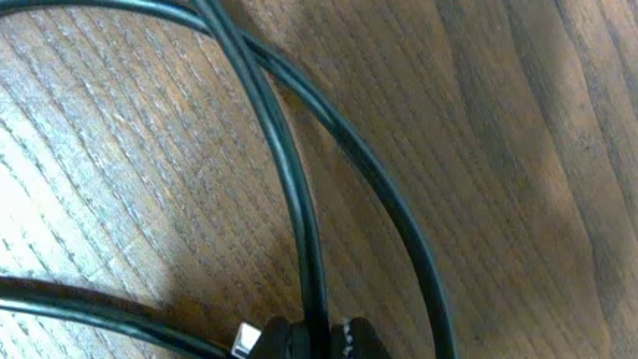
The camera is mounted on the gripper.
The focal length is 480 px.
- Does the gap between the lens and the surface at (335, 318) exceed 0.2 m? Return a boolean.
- false
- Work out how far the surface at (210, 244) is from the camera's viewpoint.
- 0.103 m
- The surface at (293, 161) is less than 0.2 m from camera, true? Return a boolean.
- true
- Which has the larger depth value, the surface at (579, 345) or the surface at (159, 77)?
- the surface at (579, 345)
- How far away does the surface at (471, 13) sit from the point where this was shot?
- 0.115 m
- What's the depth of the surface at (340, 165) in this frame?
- 0.109 m
